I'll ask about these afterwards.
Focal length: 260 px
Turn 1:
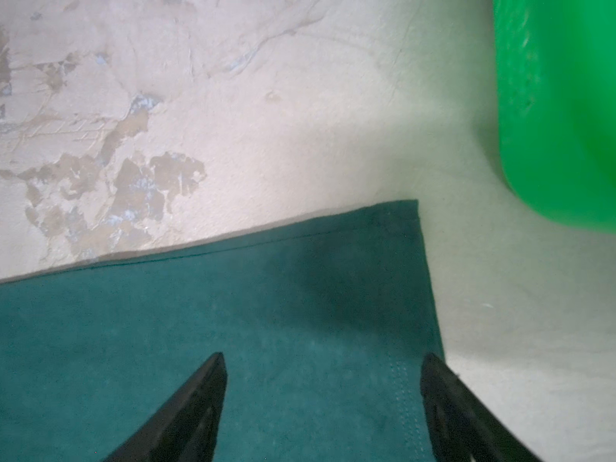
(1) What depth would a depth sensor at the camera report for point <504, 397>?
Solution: 4.6 in
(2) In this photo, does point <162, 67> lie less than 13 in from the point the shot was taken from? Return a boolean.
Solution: True
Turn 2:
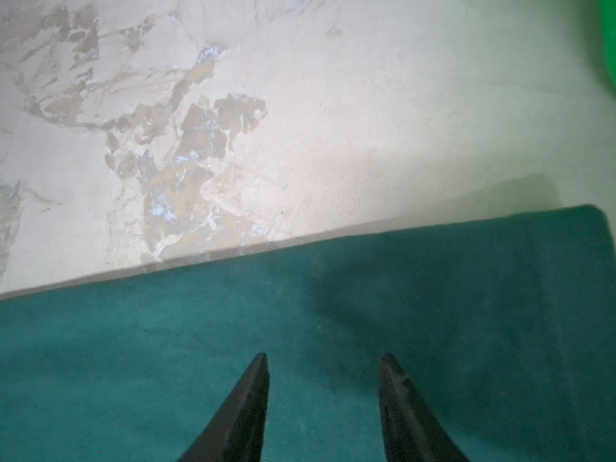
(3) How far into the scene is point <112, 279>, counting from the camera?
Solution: 6.9 in
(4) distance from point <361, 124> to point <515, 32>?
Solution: 3.2 in
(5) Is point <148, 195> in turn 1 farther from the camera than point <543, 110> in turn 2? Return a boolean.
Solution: True
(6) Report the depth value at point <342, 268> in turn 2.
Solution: 5.0 in
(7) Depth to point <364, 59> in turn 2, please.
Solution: 5.5 in
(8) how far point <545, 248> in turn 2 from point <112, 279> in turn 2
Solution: 9.3 in
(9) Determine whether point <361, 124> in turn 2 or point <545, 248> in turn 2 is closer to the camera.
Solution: Point <545, 248> in turn 2
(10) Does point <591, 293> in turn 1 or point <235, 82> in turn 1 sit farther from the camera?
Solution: Point <235, 82> in turn 1
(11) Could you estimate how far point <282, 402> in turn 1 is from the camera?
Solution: 5.4 in
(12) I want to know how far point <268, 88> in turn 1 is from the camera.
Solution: 6.1 in
